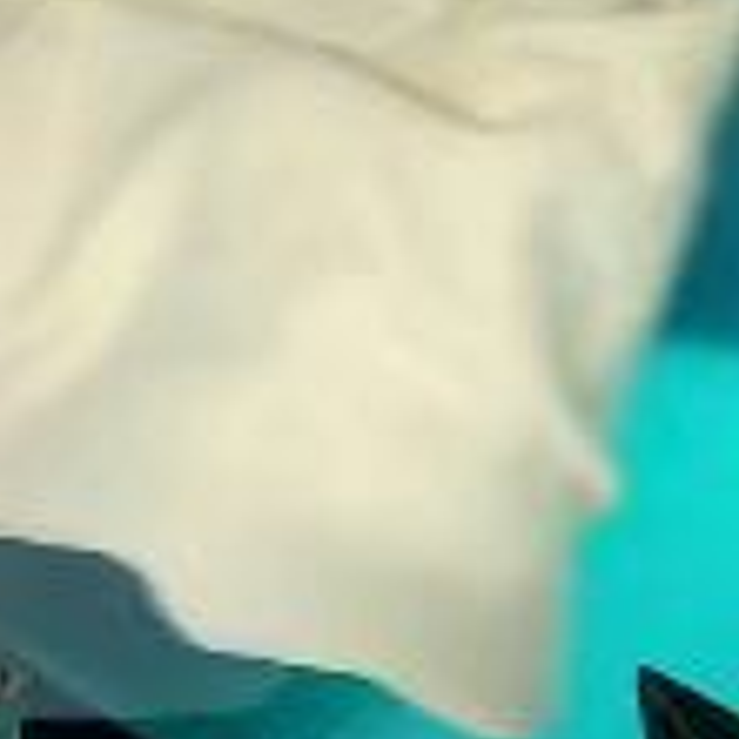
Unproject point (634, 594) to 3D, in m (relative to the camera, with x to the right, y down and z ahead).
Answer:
(0.047, 0.040, 0.272)

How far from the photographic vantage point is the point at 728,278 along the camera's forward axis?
0.820 feet

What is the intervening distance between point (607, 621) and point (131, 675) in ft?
0.502

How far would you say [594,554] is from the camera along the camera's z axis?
0.909 feet

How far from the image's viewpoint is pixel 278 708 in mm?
347

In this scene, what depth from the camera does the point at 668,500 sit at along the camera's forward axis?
26.4 centimetres

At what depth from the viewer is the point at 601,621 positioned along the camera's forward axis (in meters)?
0.279

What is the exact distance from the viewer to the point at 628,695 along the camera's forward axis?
0.277 m

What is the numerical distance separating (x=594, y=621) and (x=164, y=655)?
134 mm

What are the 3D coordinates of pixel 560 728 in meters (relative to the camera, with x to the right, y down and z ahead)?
(0.036, 0.068, 0.290)

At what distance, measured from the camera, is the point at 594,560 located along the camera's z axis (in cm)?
27.7

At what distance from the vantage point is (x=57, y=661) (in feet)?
1.337

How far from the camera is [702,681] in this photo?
0.872 ft

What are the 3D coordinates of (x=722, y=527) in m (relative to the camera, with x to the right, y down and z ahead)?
(0.059, 0.026, 0.258)
